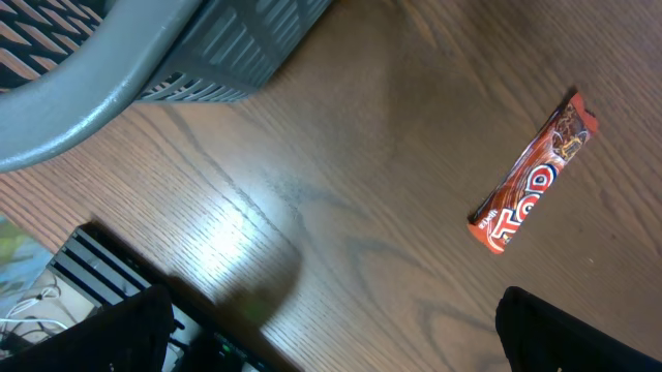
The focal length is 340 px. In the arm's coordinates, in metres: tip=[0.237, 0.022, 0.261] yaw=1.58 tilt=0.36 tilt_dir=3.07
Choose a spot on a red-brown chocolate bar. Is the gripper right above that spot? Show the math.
Red-brown chocolate bar: pixel (569, 128)
Where the gripper would land: (326, 192)
Gap right in the picture ≈ 0.254 m
Gap up in the picture ≈ 0.071 m
Picture right, in the arm's axes = (cos(yaw), sin(yaw)) = (cos(1.58), sin(1.58)) = (-0.009, 1.000)
Picture up, in the arm's axes = (-sin(yaw), cos(yaw)) = (-1.000, -0.009)
Move = gap right × picture right + gap up × picture up = 0.254 × (-0.009, 1.000) + 0.071 × (-1.000, -0.009) = (-0.073, 0.253) m
Goal = tip + move = (0.237, 0.022) + (-0.073, 0.253) = (0.164, 0.275) m
Distance to move = √((-0.073)² + 0.253²) = 0.263 m
Lined up (within 0.02 m)? 0.263 ≥ 0.02, so no
